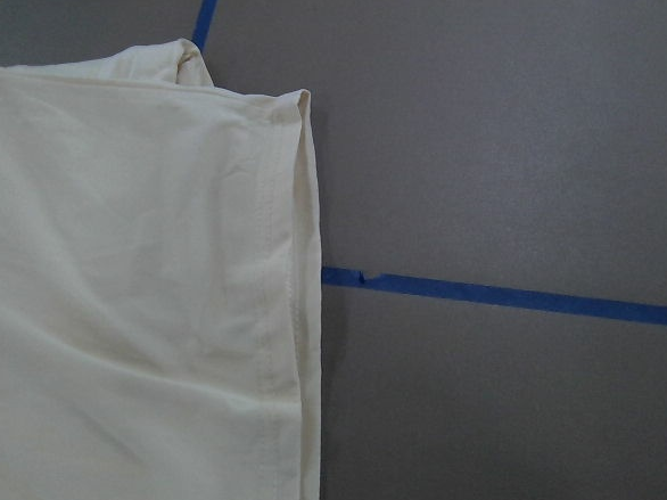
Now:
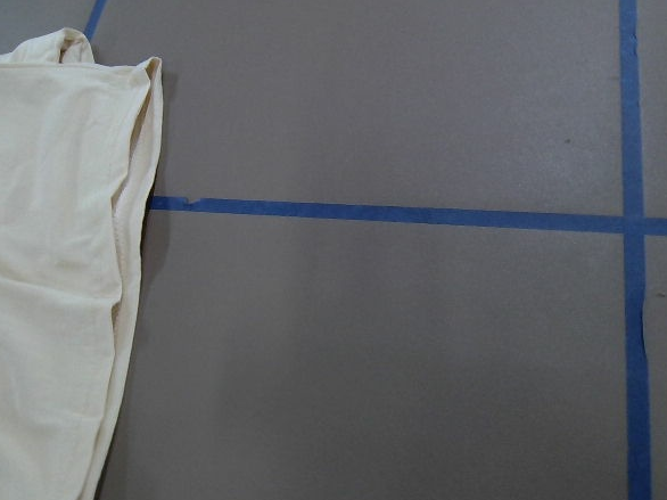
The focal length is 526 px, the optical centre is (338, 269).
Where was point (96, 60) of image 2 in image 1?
[214, 82]
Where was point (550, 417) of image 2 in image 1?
out of view
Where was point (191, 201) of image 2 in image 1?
[369, 276]
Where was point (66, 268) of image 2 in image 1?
[223, 358]
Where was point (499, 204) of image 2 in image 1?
out of view
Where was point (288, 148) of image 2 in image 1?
[489, 220]
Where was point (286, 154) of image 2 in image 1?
[488, 227]
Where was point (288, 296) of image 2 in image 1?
[518, 409]
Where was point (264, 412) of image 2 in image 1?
out of view
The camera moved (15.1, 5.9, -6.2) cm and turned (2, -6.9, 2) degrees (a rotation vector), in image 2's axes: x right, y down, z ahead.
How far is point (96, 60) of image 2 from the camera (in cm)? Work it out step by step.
Same point in image 1: (214, 82)
Lens distortion: small
Corrected for the turn = (214, 82) rotated by (-2, 6.9, -2) degrees = (274, 109)
Parallax in x = 274 − 96 = 178 px
Pixels from centre = 274 − 338 = -64 px
Depth = (focal length × move right − pixels from centre × move ahead) / parallax = (526 × 15.1 − (-64) × (-6.2)) / 178 = (7942.6 − 396.8) / 178 = 7545.8 / 178 = 42.4 cm
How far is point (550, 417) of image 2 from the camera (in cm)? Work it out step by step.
Same point in image 1: out of view, so can't triangulate
Depth by eye ≈ 25.5 cm
